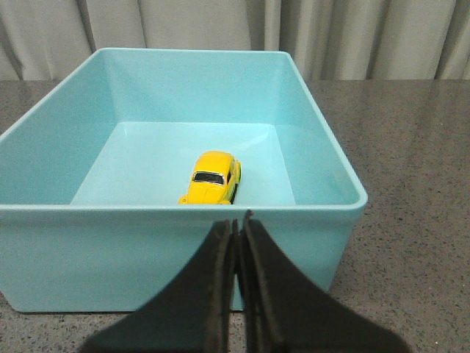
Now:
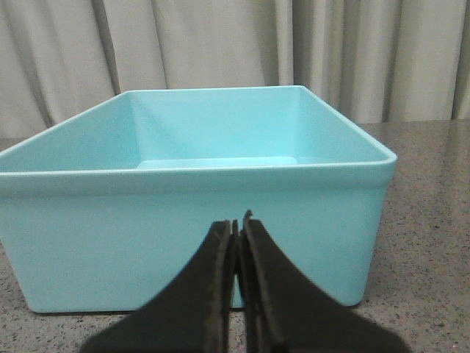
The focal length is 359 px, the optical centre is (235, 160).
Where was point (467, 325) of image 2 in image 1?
[411, 332]
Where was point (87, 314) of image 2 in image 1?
[68, 313]
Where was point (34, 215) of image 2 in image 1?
[8, 241]
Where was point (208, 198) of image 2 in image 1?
[183, 230]
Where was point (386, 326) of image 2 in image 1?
hidden
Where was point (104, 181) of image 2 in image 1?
[78, 216]
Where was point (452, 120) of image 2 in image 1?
[435, 80]
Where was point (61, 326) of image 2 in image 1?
[44, 326]
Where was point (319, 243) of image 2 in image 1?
hidden
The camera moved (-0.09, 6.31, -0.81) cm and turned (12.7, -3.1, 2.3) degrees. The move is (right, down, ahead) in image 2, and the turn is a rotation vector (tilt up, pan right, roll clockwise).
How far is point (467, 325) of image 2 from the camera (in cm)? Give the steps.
Match in image 1: (411, 332)
Lens distortion: small
Corrected for the turn = (411, 332) rotated by (-12.7, 3.1, -2.3) degrees = (475, 442)
Parallax in y = 442 − 325 = 117 px
Pixels from centre = 442 − 160 = 282 px
Depth = (focal length × move down − pixels from centre × move ahead) ÷ parallax = (359 × 6.31 − 282 × (-0.81)) ÷ 117 = (2265.29 − (-228.42)) ÷ 117 = 2493.71 ÷ 117 = 21.3 cm
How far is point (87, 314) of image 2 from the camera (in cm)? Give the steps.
Match in image 1: (68, 313)
Lens distortion: small
Corrected for the turn = (68, 313) rotated by (-12.7, 3.1, -2.3) degrees = (79, 421)
Parallax in y = 421 − 314 = 107 px
Pixels from centre = 421 − 160 = 261 px
Depth = (focal length × move down − pixels from centre × move ahead) ÷ parallax = (359 × 6.31 − 261 × (-0.81)) ÷ 107 = (2265.29 − (-211.41)) ÷ 107 = 2476.7 ÷ 107 = 23.1 cm
